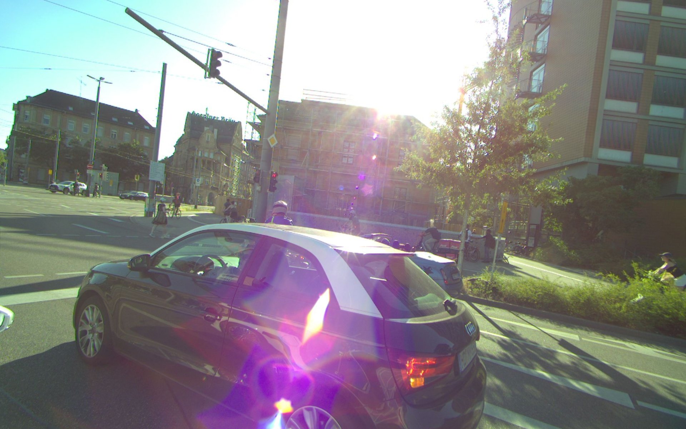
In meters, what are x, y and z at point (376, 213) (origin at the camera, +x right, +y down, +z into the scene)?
(3.48, -1.17, 38.80)

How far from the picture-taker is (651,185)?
21340 mm

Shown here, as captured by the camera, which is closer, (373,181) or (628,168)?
(628,168)

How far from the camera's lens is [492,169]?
1062cm

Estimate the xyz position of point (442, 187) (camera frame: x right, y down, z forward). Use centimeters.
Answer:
(267, -96, 965)

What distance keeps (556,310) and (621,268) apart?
44.7 feet

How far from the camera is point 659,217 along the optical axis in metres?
24.2

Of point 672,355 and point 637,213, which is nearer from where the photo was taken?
point 672,355

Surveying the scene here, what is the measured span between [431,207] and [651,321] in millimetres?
31236

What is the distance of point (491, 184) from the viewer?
9113mm

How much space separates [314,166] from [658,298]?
33.2 metres

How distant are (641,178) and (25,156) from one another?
3797 inches

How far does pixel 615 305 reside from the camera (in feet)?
27.0

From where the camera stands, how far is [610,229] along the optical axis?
80.9 feet

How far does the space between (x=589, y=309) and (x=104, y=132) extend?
9530 centimetres

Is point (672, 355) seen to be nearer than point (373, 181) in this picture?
Yes

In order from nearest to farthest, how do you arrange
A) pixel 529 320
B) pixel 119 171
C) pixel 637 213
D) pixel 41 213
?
pixel 529 320 → pixel 41 213 → pixel 637 213 → pixel 119 171

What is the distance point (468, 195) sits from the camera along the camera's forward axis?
1019 cm

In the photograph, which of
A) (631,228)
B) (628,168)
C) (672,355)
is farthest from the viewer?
(628,168)

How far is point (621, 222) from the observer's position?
22.4 metres

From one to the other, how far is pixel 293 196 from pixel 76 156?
63703 millimetres

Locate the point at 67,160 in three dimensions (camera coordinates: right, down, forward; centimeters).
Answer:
(-5476, -1207, 6968)

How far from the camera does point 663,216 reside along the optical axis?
78.5ft
